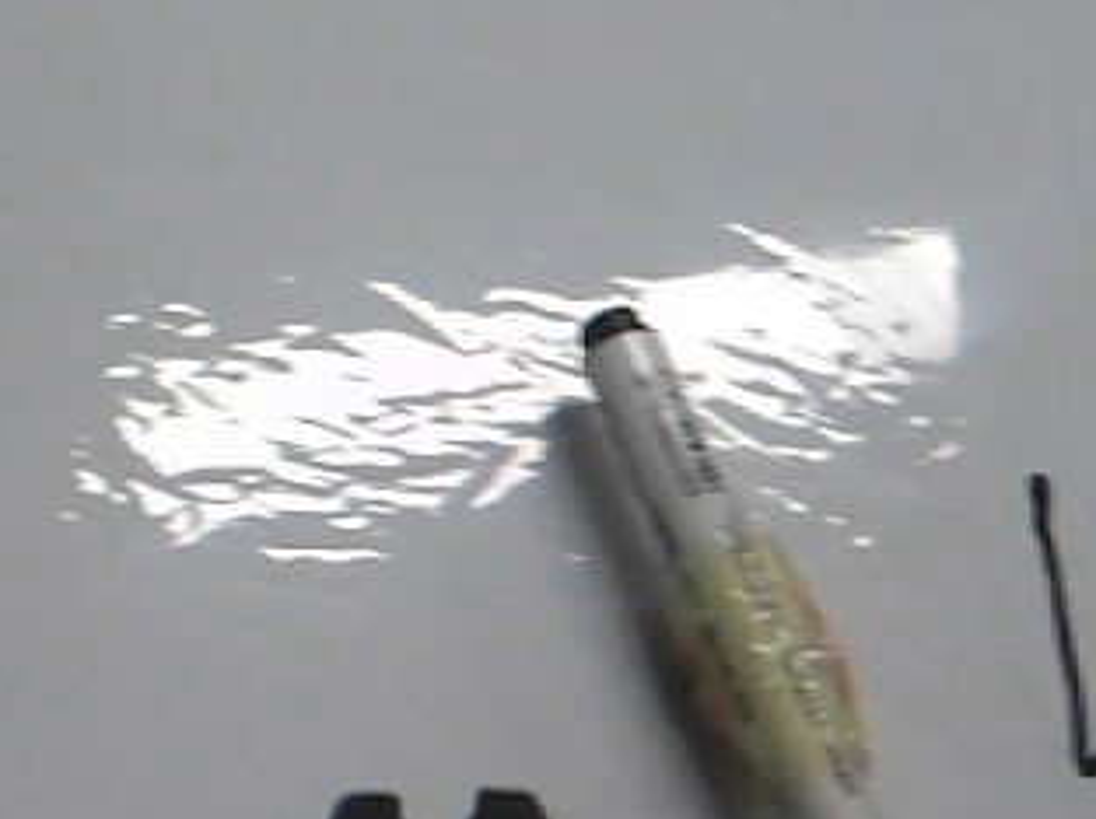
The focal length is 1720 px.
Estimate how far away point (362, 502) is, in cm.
31.9
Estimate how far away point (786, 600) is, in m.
0.297
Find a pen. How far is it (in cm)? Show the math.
Position in the image: (740, 603)
Edges: (717, 687), (828, 635)
Span in the image = √((828 - 717)² + (687 - 635)²) = 123 px
Actual span ≈ 2.2 cm
Depth = focal length · actual span / span in the image = 1720 · 2.2 / 123 = 30.8 cm
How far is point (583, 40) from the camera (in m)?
0.367
